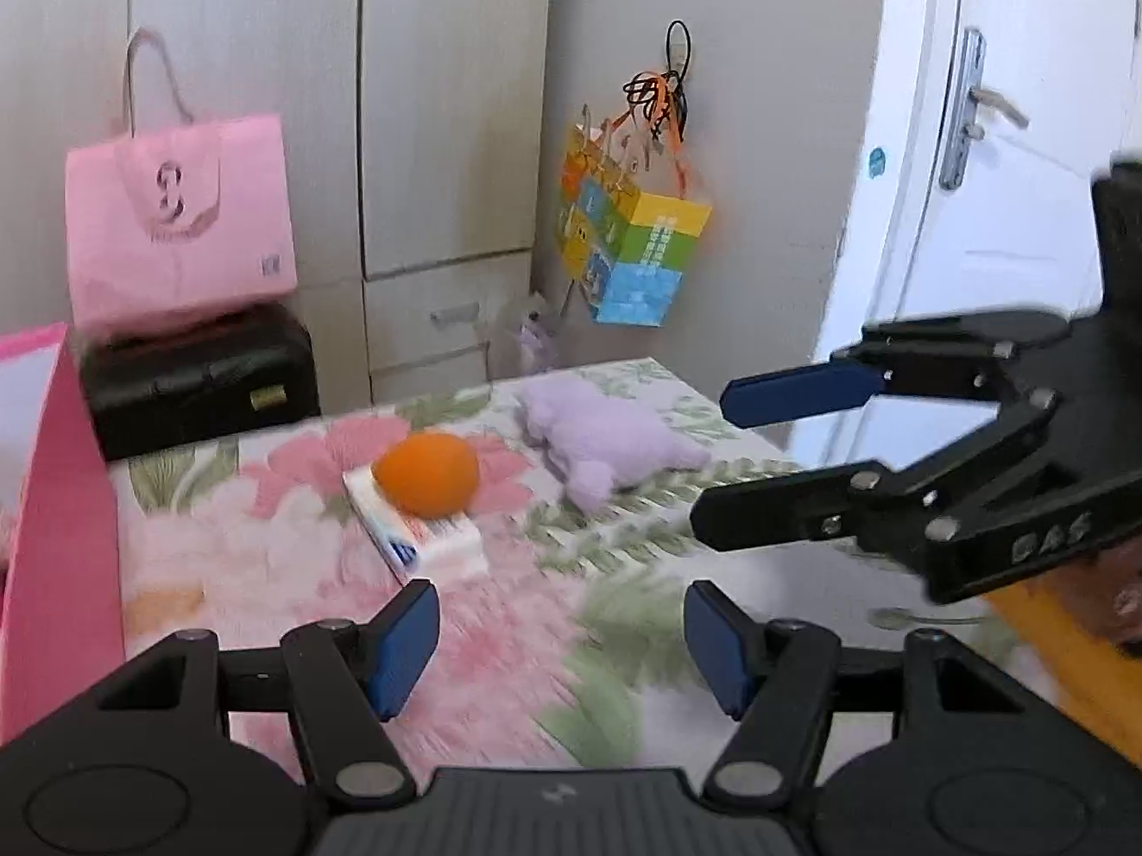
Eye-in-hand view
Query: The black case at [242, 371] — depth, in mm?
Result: 748 millimeters.
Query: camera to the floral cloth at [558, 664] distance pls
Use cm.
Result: 26.2 centimeters.
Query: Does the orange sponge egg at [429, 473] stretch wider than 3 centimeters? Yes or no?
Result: Yes.
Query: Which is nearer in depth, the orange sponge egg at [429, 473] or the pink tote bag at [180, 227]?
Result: The orange sponge egg.
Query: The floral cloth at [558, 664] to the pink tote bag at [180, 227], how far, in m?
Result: 0.746 meters.
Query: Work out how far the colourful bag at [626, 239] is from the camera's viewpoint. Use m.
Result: 0.775 meters.
